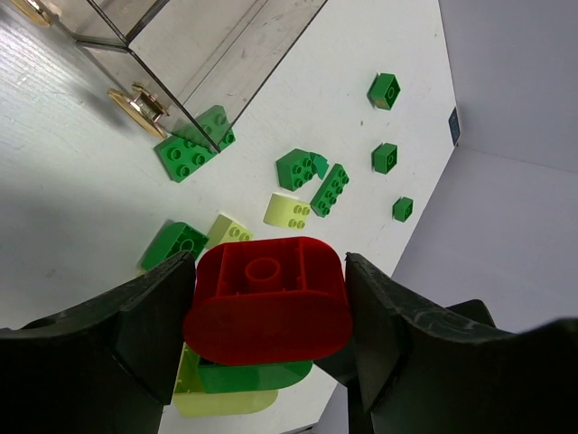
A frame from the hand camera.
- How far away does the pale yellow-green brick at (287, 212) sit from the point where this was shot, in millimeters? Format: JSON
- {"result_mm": 379}
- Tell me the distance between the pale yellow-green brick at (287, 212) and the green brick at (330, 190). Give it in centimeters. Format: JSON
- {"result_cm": 8.6}
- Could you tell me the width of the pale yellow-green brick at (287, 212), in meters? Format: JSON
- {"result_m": 0.031}
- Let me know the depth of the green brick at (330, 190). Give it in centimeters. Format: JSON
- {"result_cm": 44.0}
